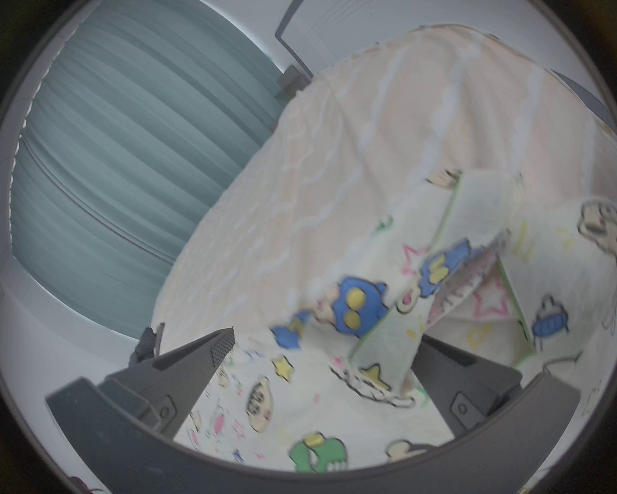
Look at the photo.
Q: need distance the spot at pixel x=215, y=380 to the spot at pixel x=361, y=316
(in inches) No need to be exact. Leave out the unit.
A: 9
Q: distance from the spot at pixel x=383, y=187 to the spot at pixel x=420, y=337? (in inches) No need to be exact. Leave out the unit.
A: 5
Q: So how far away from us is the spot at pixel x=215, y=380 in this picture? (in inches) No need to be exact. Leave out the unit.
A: 7
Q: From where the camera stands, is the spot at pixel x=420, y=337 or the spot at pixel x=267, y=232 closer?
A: spot at pixel x=420, y=337
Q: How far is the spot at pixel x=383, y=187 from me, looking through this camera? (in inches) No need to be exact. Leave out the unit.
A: 5
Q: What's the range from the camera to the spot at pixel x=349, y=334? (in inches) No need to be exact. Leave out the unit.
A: 4
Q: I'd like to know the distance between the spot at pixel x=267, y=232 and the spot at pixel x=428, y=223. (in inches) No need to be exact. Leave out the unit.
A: 9
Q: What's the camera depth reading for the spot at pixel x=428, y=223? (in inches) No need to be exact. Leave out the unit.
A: 3
